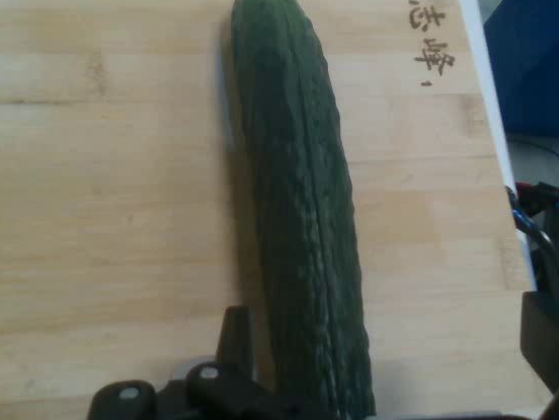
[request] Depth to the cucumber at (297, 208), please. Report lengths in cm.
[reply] 22.5cm
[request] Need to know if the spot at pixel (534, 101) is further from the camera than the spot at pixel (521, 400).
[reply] Yep
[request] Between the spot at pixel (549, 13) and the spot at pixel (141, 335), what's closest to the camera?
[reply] The spot at pixel (141, 335)
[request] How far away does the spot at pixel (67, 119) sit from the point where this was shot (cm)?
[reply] 25.6cm
